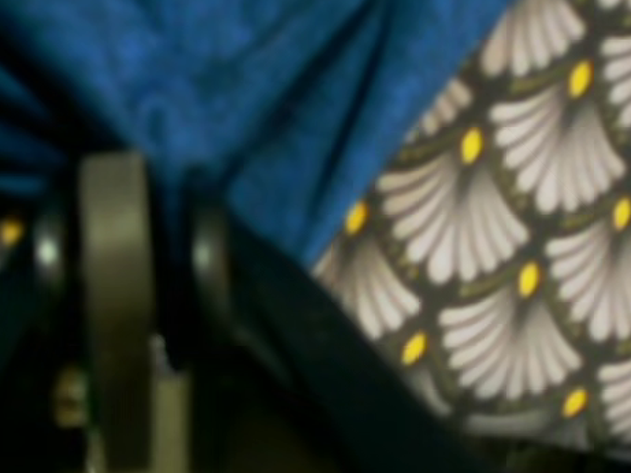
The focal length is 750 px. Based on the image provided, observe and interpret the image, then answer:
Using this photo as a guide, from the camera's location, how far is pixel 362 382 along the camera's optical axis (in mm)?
76

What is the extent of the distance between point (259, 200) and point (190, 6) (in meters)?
0.030

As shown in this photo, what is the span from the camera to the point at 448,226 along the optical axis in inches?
5.80

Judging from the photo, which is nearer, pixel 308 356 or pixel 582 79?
pixel 308 356

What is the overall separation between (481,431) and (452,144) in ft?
0.197

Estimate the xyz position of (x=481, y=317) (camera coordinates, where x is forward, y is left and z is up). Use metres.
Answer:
(0.151, -0.030, -0.016)

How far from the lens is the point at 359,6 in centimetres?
12.1

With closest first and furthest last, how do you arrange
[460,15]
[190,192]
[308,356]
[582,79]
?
[308,356], [190,192], [460,15], [582,79]

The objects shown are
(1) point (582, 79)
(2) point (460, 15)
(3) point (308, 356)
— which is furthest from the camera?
(1) point (582, 79)

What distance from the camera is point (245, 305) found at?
0.088 meters

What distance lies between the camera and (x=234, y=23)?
0.113 metres

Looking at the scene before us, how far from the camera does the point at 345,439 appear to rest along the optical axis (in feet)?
0.219

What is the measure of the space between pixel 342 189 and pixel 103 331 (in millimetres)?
44

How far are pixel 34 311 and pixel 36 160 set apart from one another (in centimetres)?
2.9

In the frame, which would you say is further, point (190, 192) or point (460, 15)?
point (460, 15)

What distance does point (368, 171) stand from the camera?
0.120m

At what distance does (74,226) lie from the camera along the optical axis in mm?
93

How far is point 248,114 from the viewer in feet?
0.368

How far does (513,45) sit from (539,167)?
0.023m

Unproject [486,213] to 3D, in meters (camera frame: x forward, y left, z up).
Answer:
(0.150, -0.030, 0.004)

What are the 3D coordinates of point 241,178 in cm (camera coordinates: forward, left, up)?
(11.2, 1.1, 0.9)

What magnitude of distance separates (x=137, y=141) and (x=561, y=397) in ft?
0.344

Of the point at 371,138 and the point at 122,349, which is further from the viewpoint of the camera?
the point at 371,138
